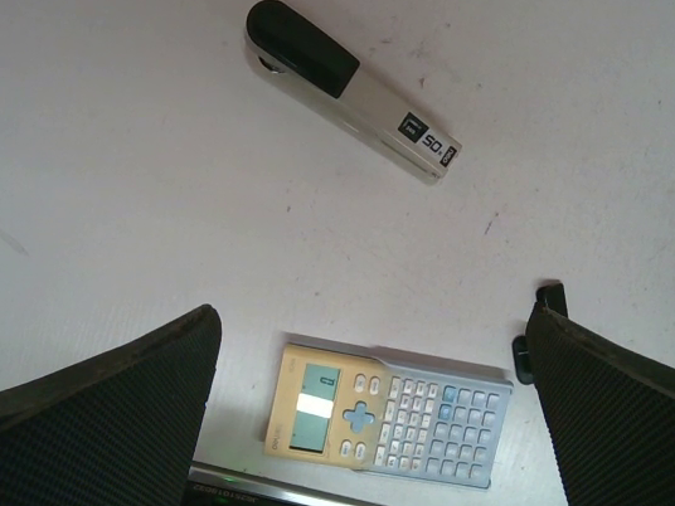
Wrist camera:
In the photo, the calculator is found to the right of the gripper.
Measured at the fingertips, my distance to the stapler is 177 mm.
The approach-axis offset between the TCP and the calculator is 49 mm.
